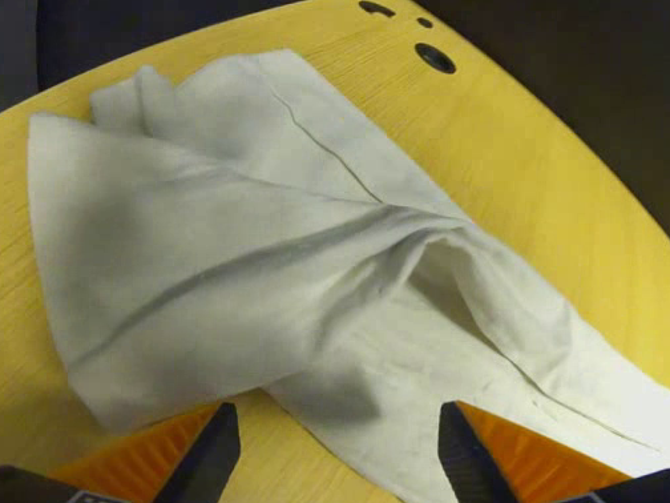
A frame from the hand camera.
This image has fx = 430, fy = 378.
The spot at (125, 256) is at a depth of 7 inches.
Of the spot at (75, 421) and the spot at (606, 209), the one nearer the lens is the spot at (75, 421).
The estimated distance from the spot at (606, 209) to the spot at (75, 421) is 22 inches.
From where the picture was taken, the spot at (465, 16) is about 20 inches away.
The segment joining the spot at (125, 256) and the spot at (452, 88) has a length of 15 inches.
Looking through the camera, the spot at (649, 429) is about 11 inches away.
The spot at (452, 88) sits 16 inches from the camera.
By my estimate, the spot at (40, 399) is 5 inches from the camera.
